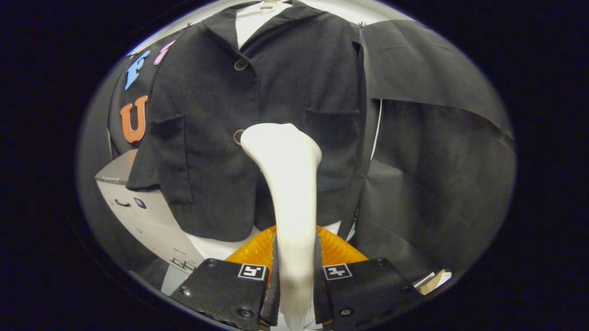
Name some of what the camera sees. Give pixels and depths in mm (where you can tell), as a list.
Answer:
- dark short-sleeved jacket (221, 119): 176 mm
- white shirt (251, 20)
- light grey box-like appliance (138, 207)
- white garment steamer (287, 184): 124 mm

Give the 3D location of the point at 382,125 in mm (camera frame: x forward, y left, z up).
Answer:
(718, -481, 278)

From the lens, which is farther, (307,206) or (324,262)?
(307,206)

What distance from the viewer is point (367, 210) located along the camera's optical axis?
0.830m

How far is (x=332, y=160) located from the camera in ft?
0.742

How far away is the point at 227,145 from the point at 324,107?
0.155m

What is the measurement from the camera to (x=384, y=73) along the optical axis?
1.671ft

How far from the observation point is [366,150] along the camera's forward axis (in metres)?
0.793

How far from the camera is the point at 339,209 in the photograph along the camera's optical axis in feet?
0.878

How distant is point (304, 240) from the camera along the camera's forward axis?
0.104m

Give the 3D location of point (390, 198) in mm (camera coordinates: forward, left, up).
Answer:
(718, -528, -204)

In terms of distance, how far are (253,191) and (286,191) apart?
11.7cm

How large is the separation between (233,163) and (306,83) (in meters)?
0.174

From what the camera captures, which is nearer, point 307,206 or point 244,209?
point 307,206

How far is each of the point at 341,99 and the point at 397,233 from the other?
917 mm

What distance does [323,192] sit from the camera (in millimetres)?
243

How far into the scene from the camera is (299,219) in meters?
0.112

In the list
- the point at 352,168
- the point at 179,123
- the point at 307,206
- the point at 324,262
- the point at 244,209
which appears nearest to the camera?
the point at 324,262
